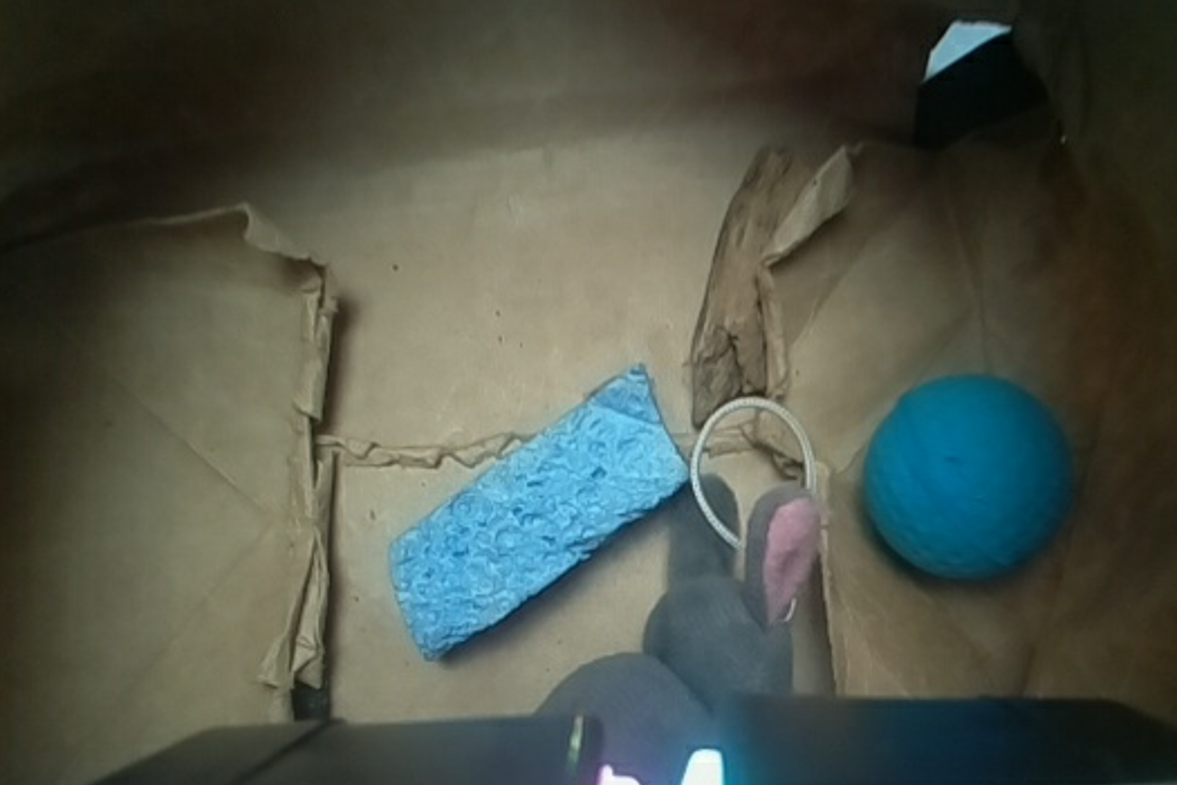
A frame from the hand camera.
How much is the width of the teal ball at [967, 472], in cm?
About 4.0 centimetres
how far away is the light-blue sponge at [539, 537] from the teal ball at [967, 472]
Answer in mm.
About 85 millimetres
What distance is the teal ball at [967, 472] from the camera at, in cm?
About 14.0 centimetres
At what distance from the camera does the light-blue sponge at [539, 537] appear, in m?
About 0.153 metres
